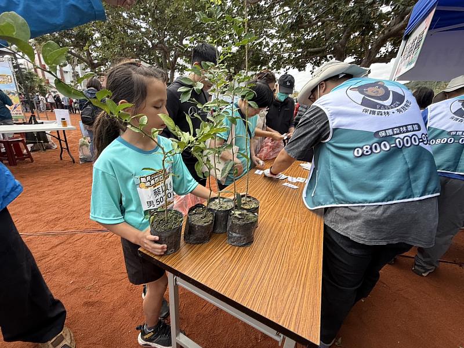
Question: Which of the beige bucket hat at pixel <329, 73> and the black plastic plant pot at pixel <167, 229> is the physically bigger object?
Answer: beige bucket hat

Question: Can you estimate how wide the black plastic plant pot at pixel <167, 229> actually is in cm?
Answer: 12

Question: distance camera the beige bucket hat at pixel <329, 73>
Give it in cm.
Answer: 137

